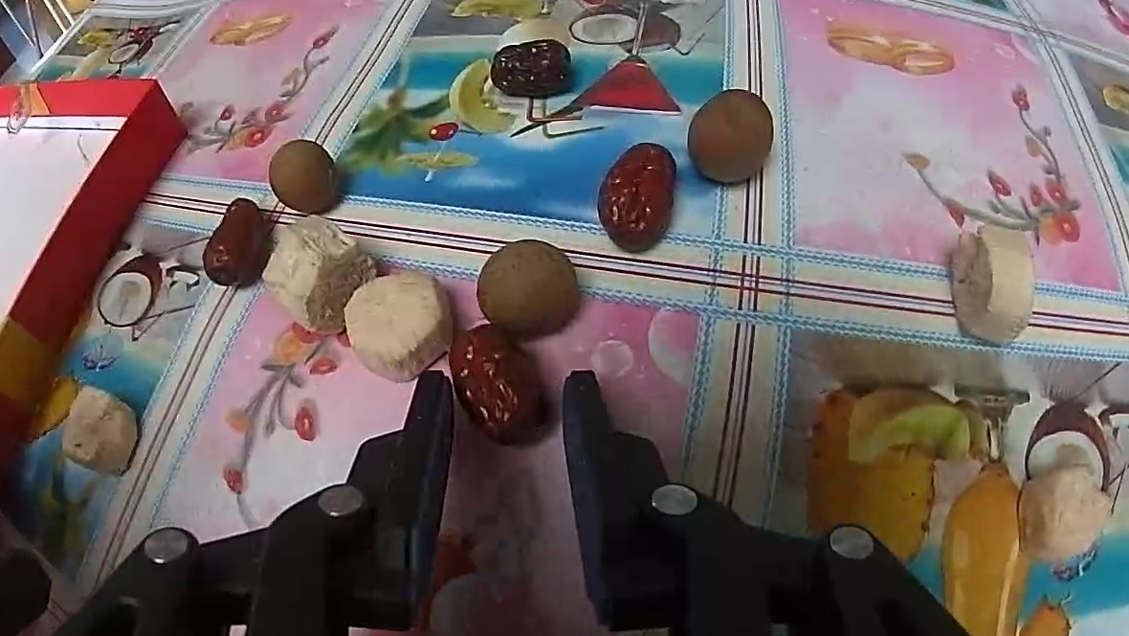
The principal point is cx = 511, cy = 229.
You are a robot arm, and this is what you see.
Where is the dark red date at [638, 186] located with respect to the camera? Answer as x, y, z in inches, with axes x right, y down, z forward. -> (1.3, -0.5, 5.7)
